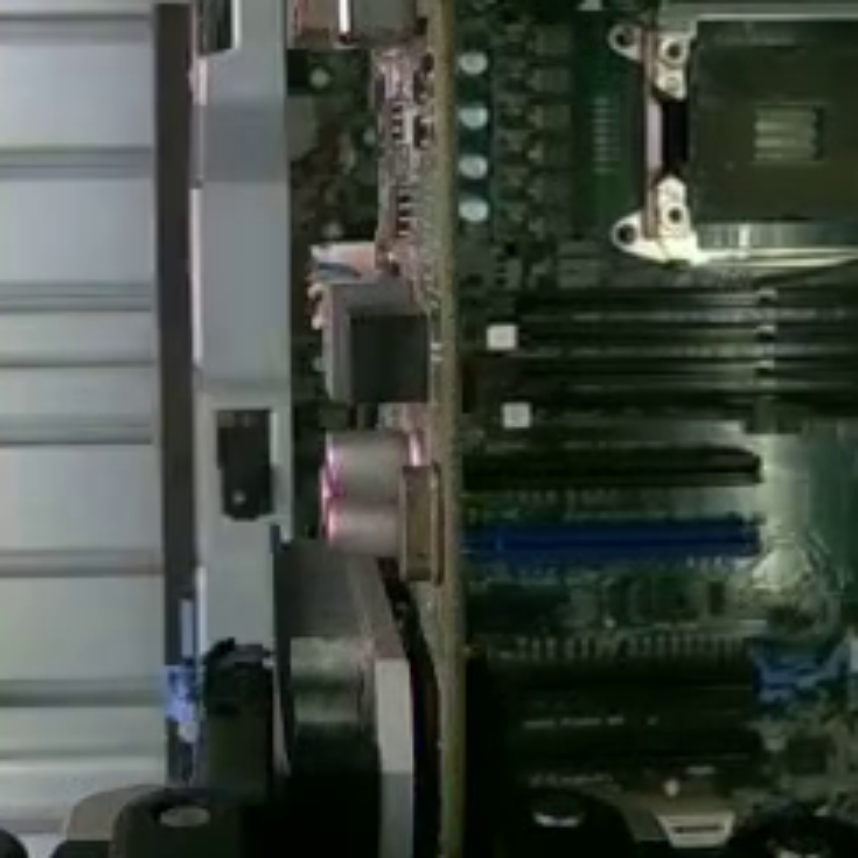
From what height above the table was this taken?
Roughly 409 millimeters

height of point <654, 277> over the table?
Roughly 16 millimeters

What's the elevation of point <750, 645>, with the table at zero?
Roughly 16 millimeters

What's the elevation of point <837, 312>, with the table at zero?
Roughly 16 millimeters

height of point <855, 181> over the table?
Roughly 18 millimeters

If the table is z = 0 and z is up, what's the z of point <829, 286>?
Roughly 16 millimeters

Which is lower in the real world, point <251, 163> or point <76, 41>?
Point <76, 41>

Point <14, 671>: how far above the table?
Roughly 0 millimeters

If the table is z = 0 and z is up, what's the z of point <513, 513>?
Roughly 16 millimeters

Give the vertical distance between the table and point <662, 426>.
Roughly 17 millimeters

